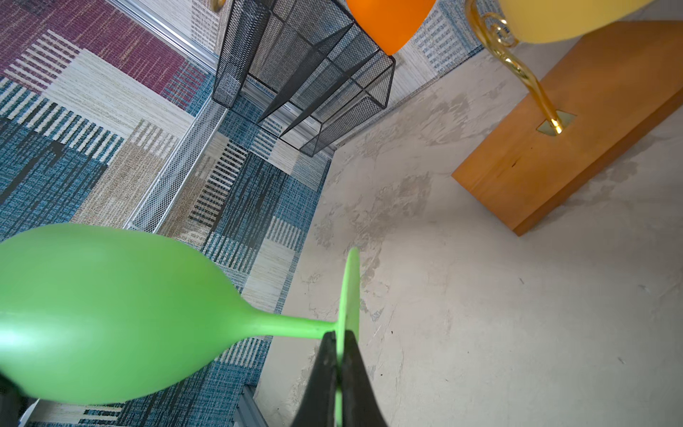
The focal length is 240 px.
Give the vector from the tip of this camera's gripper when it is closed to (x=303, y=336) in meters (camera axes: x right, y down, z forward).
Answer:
(-0.015, 0.006, 0.021)

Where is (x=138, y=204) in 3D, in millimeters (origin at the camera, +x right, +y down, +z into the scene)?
(-480, -15, 578)

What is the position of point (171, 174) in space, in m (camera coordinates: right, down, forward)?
(-0.410, -0.083, 0.594)

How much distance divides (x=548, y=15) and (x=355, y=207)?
467 mm

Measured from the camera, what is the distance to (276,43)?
59.8 cm

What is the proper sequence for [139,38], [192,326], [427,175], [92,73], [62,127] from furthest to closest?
[139,38]
[92,73]
[62,127]
[427,175]
[192,326]

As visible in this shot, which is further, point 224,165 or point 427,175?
point 224,165

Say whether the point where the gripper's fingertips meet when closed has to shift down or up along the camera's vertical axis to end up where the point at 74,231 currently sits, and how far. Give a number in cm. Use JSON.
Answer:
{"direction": "up", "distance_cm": 4.2}

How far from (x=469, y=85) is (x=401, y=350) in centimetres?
42.4

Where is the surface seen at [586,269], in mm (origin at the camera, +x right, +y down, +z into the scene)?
(217, 47, 209)

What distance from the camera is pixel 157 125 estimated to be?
622mm

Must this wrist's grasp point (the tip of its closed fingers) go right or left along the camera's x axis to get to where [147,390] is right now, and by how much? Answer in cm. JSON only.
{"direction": "left", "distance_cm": 8.2}

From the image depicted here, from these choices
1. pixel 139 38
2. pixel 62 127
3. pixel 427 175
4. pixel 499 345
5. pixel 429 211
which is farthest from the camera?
pixel 139 38

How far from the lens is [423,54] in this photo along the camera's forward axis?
514 millimetres

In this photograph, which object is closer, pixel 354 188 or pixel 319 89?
pixel 354 188

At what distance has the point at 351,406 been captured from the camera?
0.06m

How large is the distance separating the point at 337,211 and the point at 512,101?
1.353 ft

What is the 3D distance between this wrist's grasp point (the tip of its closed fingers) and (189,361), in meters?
0.07

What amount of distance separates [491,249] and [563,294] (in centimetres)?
7.5

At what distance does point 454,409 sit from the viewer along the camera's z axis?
0.25 metres

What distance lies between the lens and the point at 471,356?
0.25 m

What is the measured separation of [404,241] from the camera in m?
0.40

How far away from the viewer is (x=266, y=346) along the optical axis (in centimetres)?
69.8

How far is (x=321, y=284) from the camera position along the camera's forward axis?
1.795 feet

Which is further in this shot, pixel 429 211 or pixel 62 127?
pixel 62 127

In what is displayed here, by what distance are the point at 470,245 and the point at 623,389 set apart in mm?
158

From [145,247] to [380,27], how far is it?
11.66 inches
